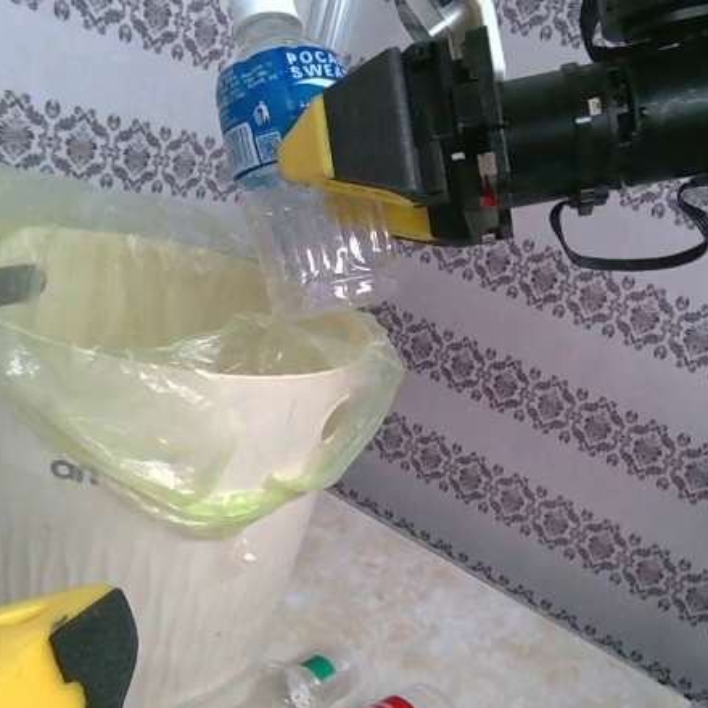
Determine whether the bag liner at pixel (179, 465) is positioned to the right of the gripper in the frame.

nope

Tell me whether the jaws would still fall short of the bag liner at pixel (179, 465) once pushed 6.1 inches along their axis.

yep

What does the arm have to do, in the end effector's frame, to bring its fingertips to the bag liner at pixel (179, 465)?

left by 5.3 inches, then down by 4.0 inches, then forward by 7.8 inches

